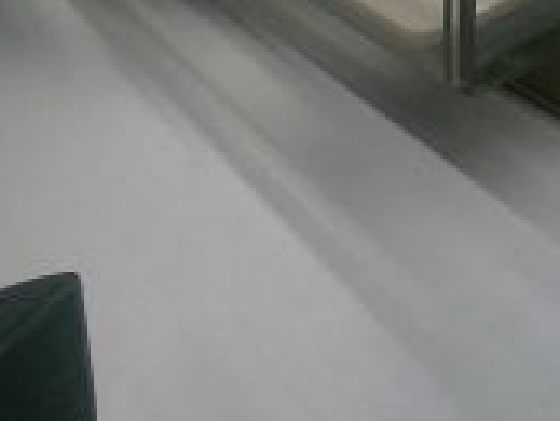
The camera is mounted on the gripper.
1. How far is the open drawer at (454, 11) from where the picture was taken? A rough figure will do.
5 inches
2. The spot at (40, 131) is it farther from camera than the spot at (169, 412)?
yes
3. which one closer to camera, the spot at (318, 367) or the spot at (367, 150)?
the spot at (318, 367)
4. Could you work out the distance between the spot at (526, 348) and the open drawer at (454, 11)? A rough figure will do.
3 inches
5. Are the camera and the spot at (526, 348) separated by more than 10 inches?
no
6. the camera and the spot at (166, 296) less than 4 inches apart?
no
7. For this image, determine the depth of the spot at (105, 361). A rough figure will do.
6 inches
